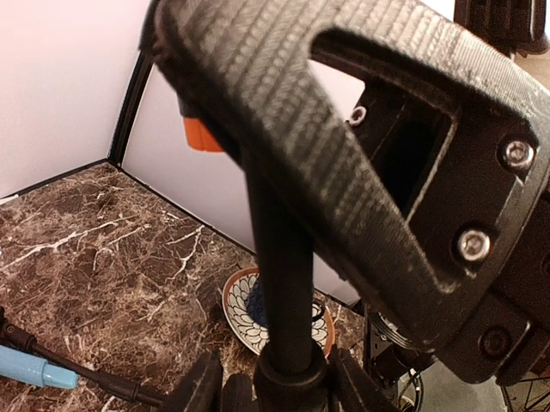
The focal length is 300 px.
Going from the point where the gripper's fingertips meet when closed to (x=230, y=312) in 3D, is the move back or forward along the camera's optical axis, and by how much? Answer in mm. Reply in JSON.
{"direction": "forward", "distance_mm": 340}

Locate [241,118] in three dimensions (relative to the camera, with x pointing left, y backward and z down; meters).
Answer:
(0.003, -0.033, -0.010)

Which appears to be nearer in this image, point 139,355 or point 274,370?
point 274,370

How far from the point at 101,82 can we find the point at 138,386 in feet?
1.871

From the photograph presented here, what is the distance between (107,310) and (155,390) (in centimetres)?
13.1

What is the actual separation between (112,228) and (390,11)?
1.780 feet

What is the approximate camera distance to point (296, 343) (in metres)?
0.066

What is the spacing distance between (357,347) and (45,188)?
2.248 feet

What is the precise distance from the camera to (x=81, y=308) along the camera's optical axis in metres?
0.330

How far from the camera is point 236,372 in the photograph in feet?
1.211

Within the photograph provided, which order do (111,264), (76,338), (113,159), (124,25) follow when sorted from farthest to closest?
(113,159), (124,25), (111,264), (76,338)

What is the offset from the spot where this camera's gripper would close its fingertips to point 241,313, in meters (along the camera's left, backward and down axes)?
(0.045, -0.361, 0.117)

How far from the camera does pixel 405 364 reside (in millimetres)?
406

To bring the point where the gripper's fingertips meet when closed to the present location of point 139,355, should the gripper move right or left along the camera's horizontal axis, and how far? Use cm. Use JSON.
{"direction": "left", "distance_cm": 16.7}

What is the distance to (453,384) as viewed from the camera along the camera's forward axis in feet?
1.663

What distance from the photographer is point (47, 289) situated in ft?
1.048

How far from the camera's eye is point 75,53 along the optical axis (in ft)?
1.331

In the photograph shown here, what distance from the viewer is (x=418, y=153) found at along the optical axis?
64 mm

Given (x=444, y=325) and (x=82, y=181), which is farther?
(x=82, y=181)

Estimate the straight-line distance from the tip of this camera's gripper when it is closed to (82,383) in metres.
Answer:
0.307

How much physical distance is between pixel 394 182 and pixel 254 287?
1.357 ft

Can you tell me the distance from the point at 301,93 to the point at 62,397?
37.4 cm

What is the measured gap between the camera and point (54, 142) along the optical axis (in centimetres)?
47.9

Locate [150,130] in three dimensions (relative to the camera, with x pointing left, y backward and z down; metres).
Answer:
(0.287, -0.669, -0.190)

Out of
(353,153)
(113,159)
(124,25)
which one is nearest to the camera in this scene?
(353,153)

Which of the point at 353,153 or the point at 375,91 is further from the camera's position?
the point at 375,91

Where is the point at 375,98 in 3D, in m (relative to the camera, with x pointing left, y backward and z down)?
(-0.030, -0.075, -0.031)
